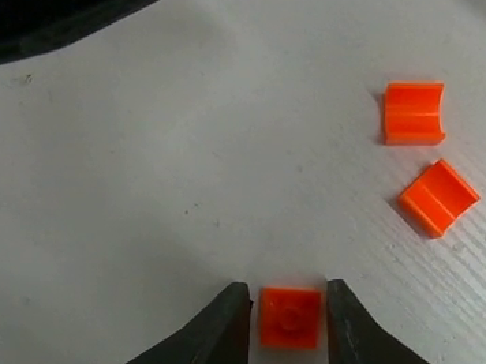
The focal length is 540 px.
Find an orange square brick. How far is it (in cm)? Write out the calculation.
Position in the image: (291, 311)
Opposite edges: (290, 289), (290, 348)
Apparent span = 348 − 289 = 59 px
True span ≈ 1.6 cm
Depth = focal length × true span / apparent span = 540 × 1.6 / 59 = 14.6 cm
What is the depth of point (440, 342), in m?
0.152
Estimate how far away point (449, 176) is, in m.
0.148
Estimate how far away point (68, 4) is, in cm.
7.0
